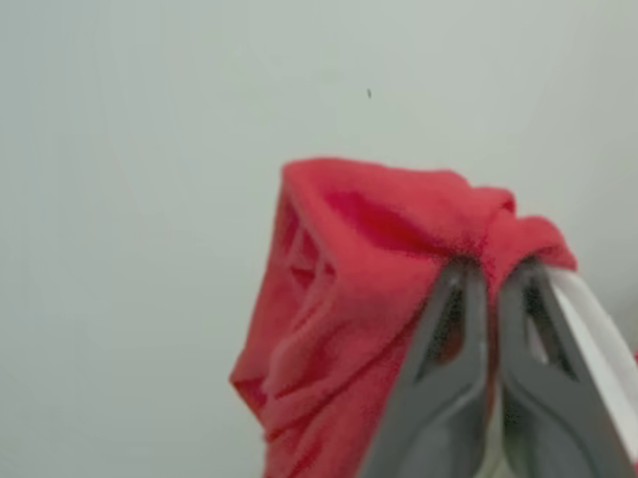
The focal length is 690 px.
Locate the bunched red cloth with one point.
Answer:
(345,305)

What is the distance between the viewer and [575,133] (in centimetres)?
74.9

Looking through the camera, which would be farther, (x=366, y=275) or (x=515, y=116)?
(x=515, y=116)

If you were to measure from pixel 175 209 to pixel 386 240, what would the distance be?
1.462ft

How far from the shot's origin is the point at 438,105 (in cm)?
63.5

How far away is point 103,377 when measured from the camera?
540 millimetres

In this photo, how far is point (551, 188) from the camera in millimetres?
750

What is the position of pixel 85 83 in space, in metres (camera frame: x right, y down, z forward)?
(-0.147, -0.101, 0.480)

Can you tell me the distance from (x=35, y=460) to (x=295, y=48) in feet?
1.153

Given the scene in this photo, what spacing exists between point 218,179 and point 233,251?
0.060 meters

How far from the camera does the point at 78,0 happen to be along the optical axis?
464mm

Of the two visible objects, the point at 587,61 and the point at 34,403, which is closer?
the point at 34,403

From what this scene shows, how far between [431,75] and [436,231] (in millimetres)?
548

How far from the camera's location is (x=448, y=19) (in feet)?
2.012

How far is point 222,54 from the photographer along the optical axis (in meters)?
0.520

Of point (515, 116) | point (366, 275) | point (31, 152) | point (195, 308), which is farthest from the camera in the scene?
point (515, 116)

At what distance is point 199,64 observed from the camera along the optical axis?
0.514 m

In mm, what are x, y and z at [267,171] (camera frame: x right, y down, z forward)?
(-38, -54, 562)
